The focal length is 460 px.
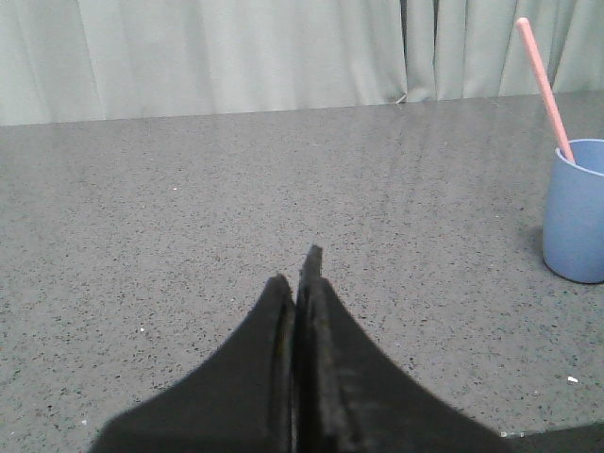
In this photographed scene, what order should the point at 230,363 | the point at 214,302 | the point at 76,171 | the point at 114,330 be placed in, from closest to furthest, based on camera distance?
the point at 230,363
the point at 114,330
the point at 214,302
the point at 76,171

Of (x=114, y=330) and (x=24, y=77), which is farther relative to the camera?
(x=24, y=77)

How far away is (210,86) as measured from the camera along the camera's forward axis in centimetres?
78.8

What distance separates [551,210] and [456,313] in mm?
123

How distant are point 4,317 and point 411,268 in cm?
34.3

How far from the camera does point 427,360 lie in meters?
0.328

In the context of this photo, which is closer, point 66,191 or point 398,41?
point 66,191

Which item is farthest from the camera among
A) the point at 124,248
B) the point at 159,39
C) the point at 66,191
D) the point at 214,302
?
the point at 159,39

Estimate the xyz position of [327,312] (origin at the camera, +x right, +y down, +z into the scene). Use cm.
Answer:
(0.5, 2.1, 9.2)

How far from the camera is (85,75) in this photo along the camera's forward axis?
74.9 cm

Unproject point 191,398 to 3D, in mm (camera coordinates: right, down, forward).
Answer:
(-15, 25, 61)

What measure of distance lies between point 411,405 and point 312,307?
3.6 centimetres

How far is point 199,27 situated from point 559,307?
0.636 metres

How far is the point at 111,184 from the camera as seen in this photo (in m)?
0.580

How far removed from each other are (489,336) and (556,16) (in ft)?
2.318

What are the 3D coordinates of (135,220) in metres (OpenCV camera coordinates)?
(-0.181, 0.016, 0.504)

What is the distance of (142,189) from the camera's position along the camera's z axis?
56.8 centimetres

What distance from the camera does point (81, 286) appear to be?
408mm

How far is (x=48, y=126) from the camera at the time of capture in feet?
2.510

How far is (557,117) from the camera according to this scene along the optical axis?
0.366 m

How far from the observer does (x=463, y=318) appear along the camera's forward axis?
36.4 cm

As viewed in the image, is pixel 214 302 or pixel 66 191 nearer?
pixel 214 302
